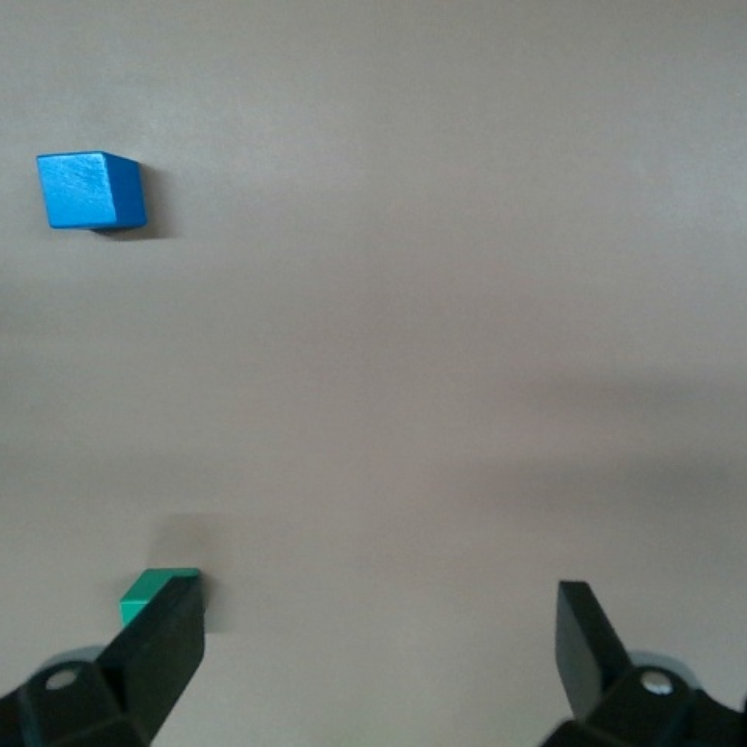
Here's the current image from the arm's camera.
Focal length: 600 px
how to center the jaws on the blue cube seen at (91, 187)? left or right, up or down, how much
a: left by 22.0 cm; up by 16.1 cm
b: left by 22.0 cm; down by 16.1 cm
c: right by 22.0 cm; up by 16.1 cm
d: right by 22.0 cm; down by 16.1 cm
a
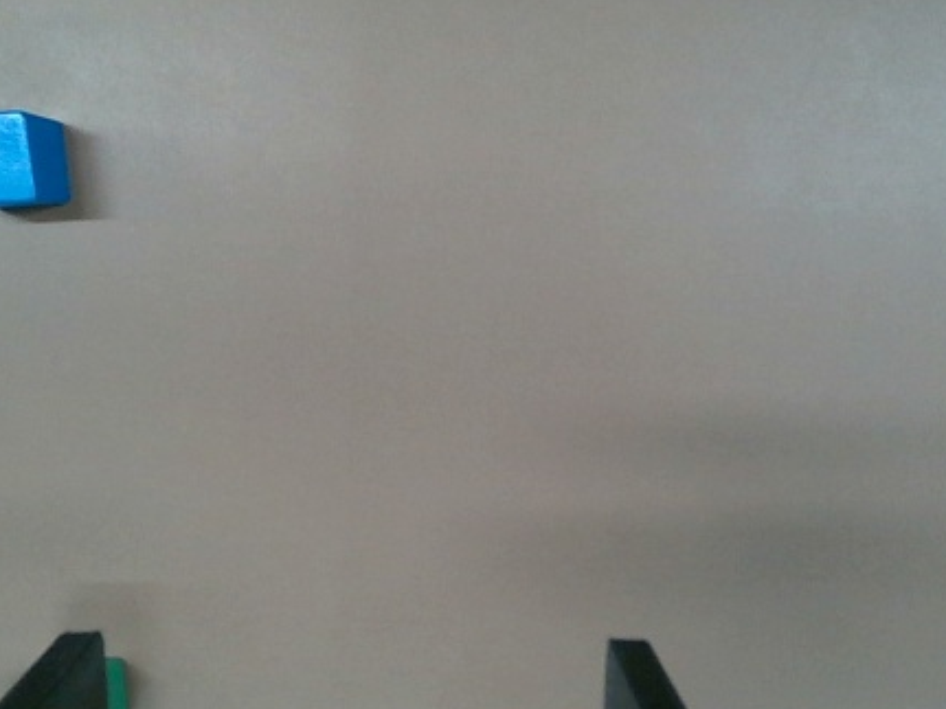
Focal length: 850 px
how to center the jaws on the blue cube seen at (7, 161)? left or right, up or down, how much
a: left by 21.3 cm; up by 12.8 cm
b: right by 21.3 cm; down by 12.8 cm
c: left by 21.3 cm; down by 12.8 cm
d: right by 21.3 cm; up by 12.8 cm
a
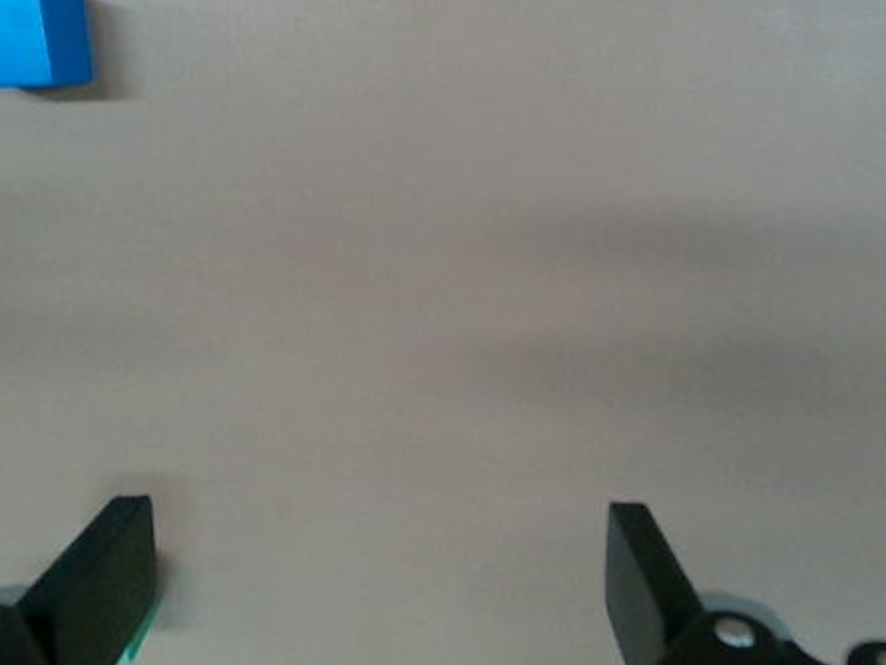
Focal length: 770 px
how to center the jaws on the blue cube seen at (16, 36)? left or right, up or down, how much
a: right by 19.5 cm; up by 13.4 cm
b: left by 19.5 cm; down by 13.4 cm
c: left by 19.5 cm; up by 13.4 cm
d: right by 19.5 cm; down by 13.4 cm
c
